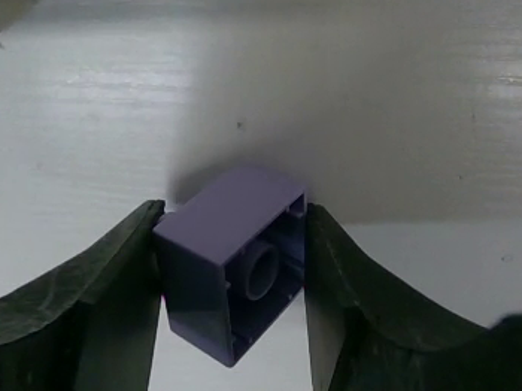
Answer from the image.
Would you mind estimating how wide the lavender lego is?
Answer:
4.4 cm.
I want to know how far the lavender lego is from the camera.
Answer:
12.2 cm.
